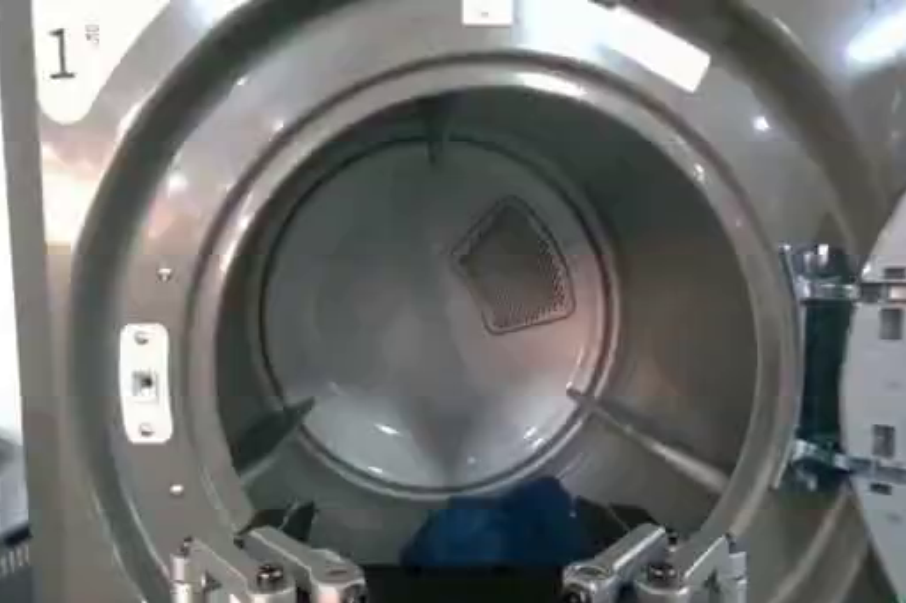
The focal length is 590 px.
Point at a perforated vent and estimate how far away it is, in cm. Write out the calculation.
Pixel: (510, 266)
Endpoints: (486, 217), (540, 324)
Size in the image = √((540 - 486)² + (324 - 217)²) = 120 px
Actual size ≈ 3.1 cm
Depth = focal length × actual size / size in the image = 590 × 3.1 / 120 = 15.2 cm
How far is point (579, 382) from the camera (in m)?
0.151
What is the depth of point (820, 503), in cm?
6.1
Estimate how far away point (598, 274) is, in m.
0.147
